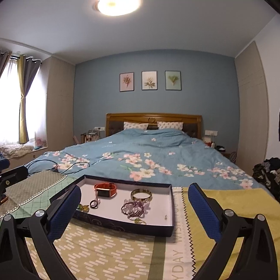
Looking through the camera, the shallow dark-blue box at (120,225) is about 0.21 metres away.
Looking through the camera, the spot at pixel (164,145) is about 1.56 metres away.
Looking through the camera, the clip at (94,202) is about 0.30 metres away.
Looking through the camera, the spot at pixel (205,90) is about 2.14 metres away.
